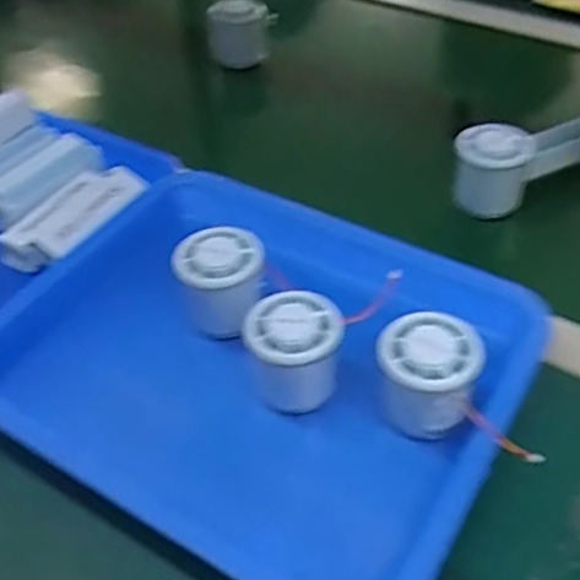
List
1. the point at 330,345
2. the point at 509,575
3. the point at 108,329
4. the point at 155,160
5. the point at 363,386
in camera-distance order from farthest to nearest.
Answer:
the point at 155,160 → the point at 108,329 → the point at 363,386 → the point at 330,345 → the point at 509,575

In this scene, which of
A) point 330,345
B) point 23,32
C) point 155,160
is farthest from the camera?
point 23,32

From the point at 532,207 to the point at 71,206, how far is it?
39.0 centimetres

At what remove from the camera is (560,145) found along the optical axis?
0.602 m

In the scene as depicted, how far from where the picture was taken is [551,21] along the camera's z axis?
0.853 meters

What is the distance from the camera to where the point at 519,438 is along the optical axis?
1.400ft

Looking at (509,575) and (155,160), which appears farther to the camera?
(155,160)

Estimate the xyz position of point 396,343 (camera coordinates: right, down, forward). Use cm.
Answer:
(6.3, 3.2, 43.3)

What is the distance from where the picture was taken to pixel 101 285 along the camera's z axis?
0.554m

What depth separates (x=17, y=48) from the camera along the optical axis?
116.5cm

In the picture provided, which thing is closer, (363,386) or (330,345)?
(330,345)

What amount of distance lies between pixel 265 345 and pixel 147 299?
0.161 metres

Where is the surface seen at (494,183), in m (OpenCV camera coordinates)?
(0.166, -0.086, 0.594)

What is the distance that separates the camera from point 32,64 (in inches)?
48.57

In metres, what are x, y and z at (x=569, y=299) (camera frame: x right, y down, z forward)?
(0.242, 0.008, 0.637)

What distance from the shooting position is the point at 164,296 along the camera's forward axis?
57.3 cm

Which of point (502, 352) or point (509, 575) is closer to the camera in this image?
point (509, 575)

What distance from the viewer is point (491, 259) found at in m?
0.634

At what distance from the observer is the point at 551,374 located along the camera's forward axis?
1.509ft

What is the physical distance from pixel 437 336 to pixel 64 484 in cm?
23.5

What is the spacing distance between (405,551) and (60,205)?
1.253 ft

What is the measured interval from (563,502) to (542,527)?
0.070 ft

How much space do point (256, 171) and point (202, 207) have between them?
422 mm
